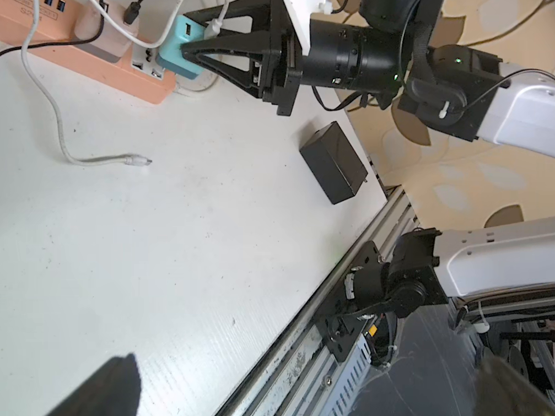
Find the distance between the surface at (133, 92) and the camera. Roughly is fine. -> 15 in.
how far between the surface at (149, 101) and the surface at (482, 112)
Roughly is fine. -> 13 in.
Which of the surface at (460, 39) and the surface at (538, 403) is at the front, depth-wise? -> The surface at (538, 403).
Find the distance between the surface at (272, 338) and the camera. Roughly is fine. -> 17 in.
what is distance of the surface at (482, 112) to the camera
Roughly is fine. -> 12 in.
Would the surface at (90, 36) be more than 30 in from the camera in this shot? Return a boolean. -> False
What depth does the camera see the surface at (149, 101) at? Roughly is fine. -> 16 in.
